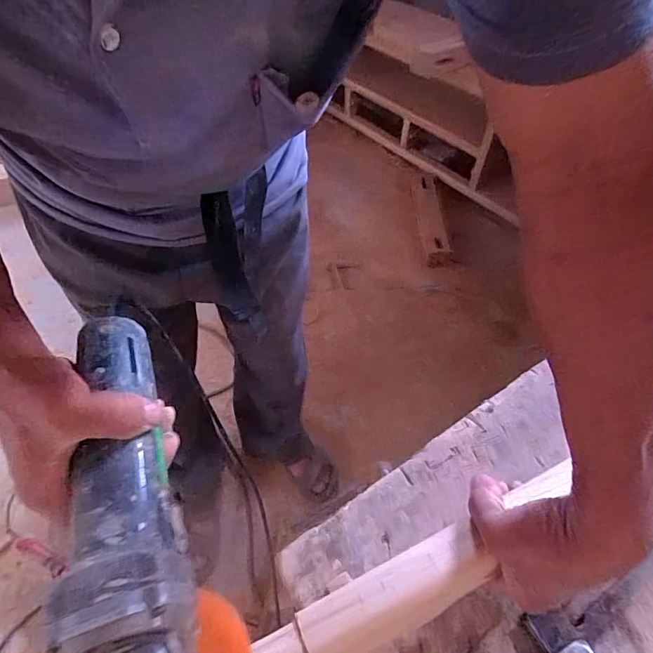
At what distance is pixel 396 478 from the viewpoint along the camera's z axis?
0.427m

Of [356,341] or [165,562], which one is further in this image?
[356,341]

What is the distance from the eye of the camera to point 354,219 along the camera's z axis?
73.30 inches

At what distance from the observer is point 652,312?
22.4cm

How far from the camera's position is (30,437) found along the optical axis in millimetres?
253

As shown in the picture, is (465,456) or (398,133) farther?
(398,133)

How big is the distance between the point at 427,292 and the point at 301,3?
4.728ft

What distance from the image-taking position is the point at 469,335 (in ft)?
4.739

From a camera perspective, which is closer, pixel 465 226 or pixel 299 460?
pixel 299 460

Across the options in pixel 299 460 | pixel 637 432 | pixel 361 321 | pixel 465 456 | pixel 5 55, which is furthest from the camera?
pixel 361 321

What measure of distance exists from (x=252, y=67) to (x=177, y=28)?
3.6cm

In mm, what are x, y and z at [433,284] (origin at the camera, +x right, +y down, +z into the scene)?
(408, -162, 1608)

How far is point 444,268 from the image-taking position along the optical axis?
1.633 m

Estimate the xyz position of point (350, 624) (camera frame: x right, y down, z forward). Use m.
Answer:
(0.017, 0.210, 0.298)

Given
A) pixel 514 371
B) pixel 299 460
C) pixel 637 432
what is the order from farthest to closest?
1. pixel 514 371
2. pixel 299 460
3. pixel 637 432

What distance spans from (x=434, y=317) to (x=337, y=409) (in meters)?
0.514

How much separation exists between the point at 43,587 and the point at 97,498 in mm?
1000

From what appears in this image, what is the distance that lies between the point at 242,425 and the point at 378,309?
667mm

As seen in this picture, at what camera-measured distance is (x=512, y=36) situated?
0.642 feet

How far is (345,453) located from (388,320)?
0.513 meters

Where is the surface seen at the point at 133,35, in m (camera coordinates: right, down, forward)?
(-0.089, -0.134, 0.194)

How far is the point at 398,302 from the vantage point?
1548 mm

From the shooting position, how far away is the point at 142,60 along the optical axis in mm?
203
